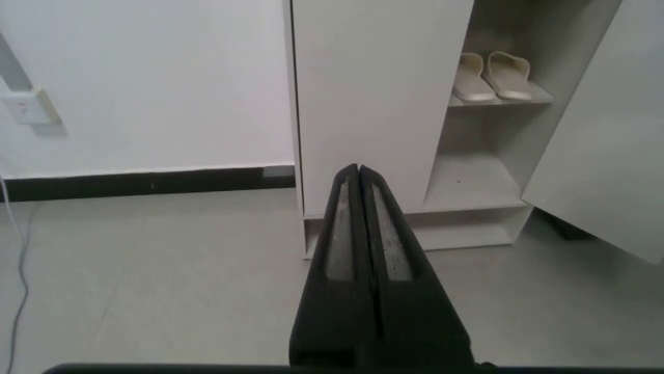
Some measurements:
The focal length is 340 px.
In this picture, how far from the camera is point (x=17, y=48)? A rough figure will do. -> approximately 27 in
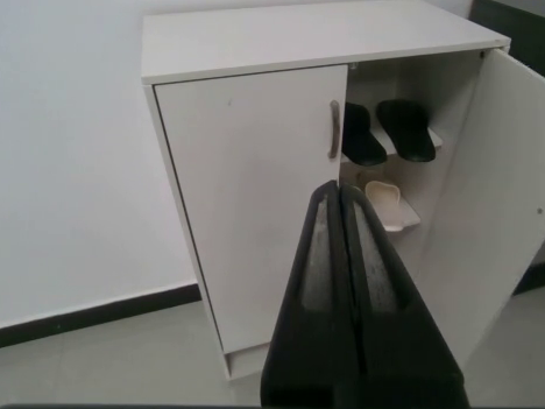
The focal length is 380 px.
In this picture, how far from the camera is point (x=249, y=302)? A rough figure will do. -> approximately 30 in
